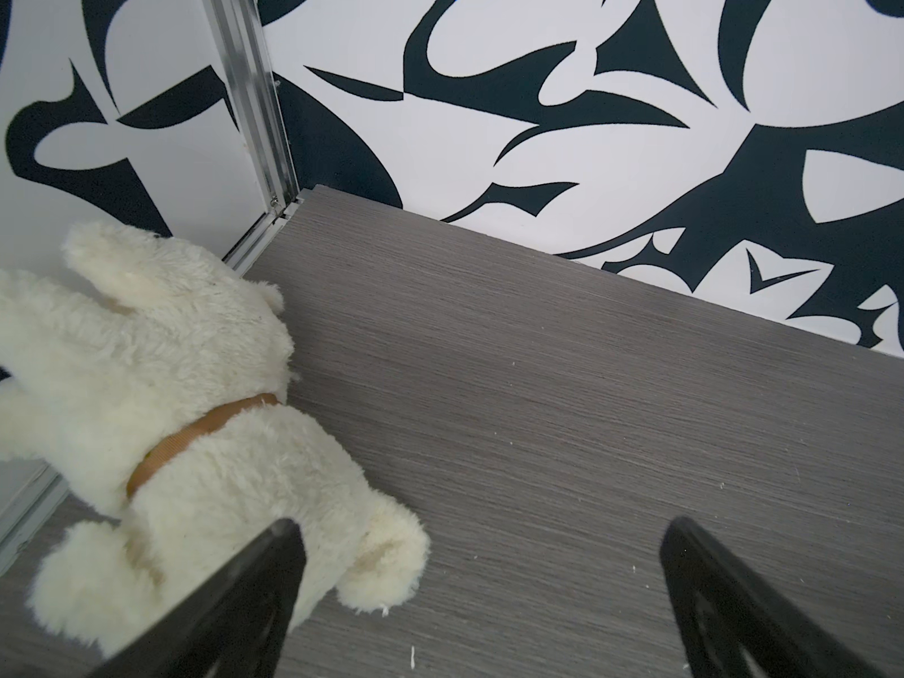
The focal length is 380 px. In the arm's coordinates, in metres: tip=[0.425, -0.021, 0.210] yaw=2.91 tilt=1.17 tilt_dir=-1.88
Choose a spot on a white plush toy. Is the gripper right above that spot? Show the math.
White plush toy: pixel (121, 370)
Going straight down, the gripper lands at: (422, 617)
Error right in the picture ≈ -0.165 m
Error up in the picture ≈ 0.084 m
Picture right, in the arm's axes = (cos(yaw), sin(yaw)) = (cos(2.91), sin(2.91)) = (-0.973, 0.230)
Picture up, in the arm's axes = (-sin(yaw), cos(yaw)) = (-0.230, -0.973)
Move = error right * picture right + error up * picture up = -0.165 * (-0.973, 0.230) + 0.084 * (-0.230, -0.973) = (0.141, -0.120) m
Target = tip + move = (0.425, -0.021) + (0.141, -0.120) = (0.566, -0.141) m
Distance to move = sqrt(0.141^2 + (-0.120)^2) = 0.185 m
Lined up (within 0.02 m)? 0.185 >= 0.02, so no
